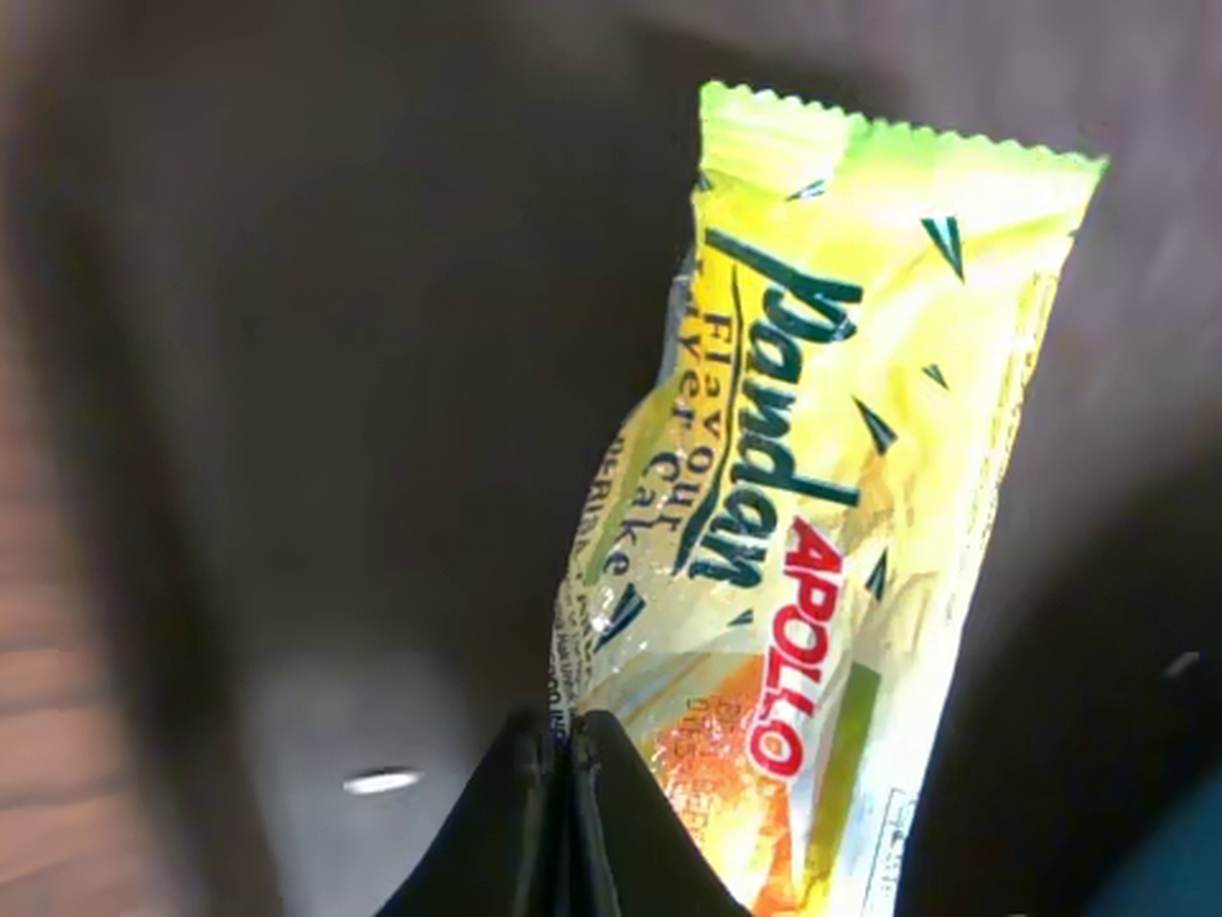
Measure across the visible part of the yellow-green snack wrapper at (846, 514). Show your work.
True span ≈ 5.0 cm
Endpoints: (611, 447), (981, 553)
Span in the image = √((981 - 611)² + (553 - 447)²) = 385 px
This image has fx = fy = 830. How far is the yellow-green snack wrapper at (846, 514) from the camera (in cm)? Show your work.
Distance from the camera = focal length · true span / span in the image = 830 · 5.0 / 385 = 10.8 cm
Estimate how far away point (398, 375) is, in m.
0.132
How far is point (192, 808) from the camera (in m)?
0.130
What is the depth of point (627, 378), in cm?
13.3
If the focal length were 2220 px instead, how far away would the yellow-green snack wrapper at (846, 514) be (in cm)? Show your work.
Distance from the camera = focal length · true span / span in the image = 2220 · 5.0 / 385 = 28.8 cm
